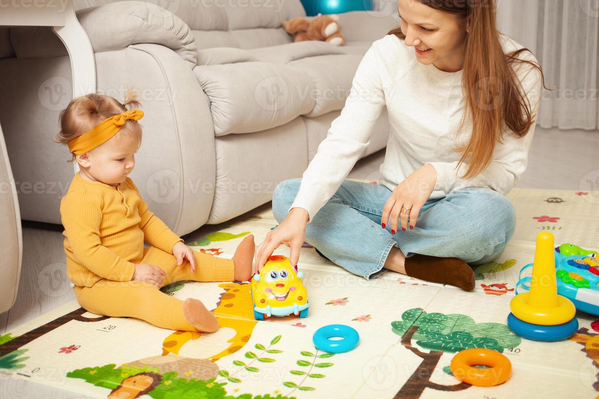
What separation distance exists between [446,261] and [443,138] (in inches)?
9.4

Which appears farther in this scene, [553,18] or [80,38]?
[553,18]

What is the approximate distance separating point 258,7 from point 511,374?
217 centimetres

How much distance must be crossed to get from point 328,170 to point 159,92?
451mm

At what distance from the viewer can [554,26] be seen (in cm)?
270

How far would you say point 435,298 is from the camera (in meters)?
0.99

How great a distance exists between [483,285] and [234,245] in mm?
581

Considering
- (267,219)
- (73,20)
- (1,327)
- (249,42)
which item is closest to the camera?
(1,327)

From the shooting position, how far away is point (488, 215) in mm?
999

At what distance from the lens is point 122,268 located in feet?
3.14

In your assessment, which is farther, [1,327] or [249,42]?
[249,42]

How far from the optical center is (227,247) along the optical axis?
129cm

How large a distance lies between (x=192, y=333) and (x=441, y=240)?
1.57 feet

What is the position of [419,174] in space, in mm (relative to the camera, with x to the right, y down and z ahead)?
(219, -46, 982)

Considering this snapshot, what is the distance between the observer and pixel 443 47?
0.92 meters

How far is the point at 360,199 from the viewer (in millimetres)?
1176

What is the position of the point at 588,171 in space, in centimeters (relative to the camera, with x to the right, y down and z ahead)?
(102, -10, 192)

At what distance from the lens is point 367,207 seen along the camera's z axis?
117 centimetres

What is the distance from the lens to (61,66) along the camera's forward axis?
1.29 metres

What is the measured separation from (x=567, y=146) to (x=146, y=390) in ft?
7.15

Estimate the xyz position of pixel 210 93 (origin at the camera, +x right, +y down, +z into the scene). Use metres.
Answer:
(-0.22, -0.26, 1.32)

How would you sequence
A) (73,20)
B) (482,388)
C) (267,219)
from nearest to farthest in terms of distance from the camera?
(482,388) → (73,20) → (267,219)

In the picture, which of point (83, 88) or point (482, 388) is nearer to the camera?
point (482, 388)
